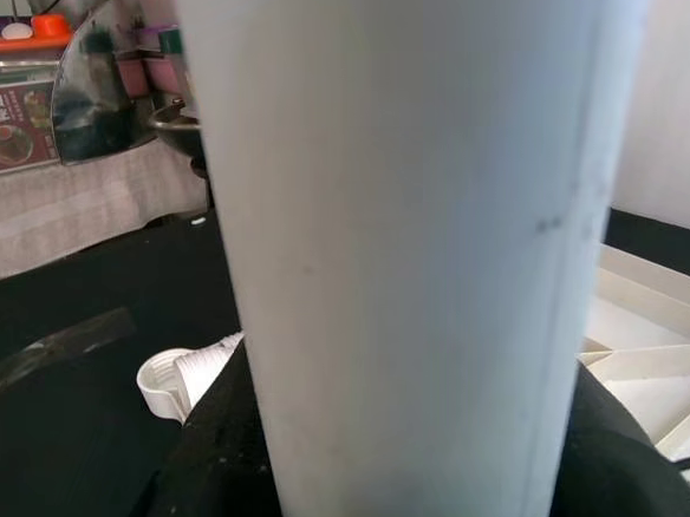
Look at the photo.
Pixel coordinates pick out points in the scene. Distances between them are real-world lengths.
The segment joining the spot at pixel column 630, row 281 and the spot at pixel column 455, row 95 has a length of 23.6 in.
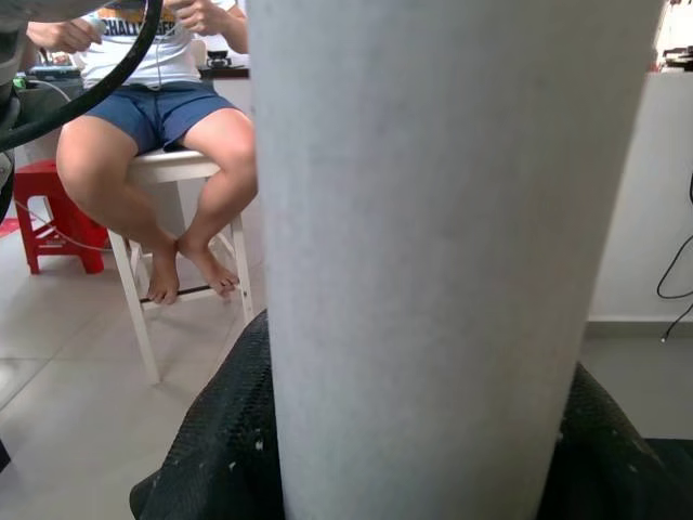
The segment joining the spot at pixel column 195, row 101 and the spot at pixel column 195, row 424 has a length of 44.1 in.
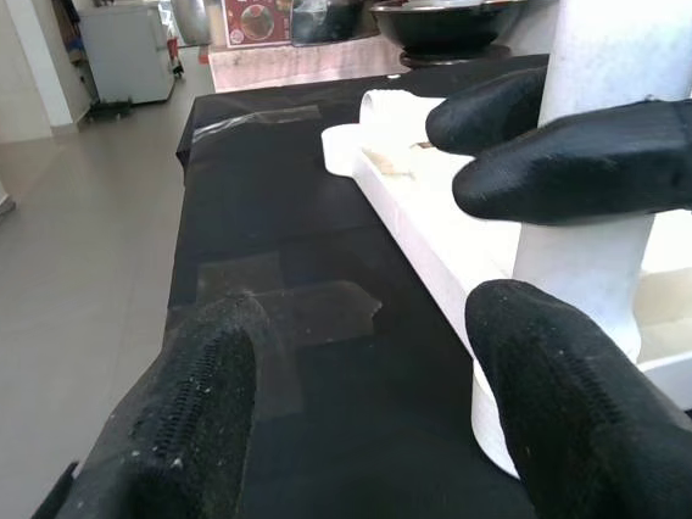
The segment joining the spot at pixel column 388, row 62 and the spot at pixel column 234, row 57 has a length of 15.3 in.
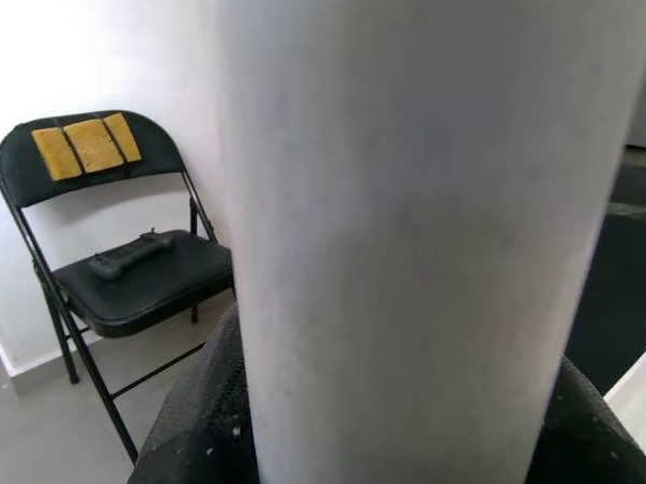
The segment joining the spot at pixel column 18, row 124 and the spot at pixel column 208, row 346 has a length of 42.7 in.
